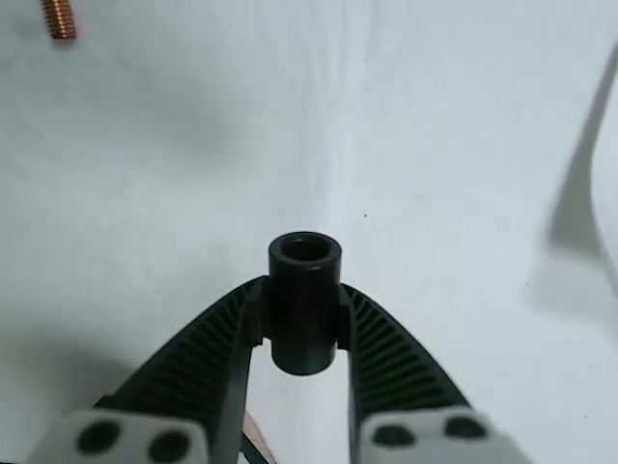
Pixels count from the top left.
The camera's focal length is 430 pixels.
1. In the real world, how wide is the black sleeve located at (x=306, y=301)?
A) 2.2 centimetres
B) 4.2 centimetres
A
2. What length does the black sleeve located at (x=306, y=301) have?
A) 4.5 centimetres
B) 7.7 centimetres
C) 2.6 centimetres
A
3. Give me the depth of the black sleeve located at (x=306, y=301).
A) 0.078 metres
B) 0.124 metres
B
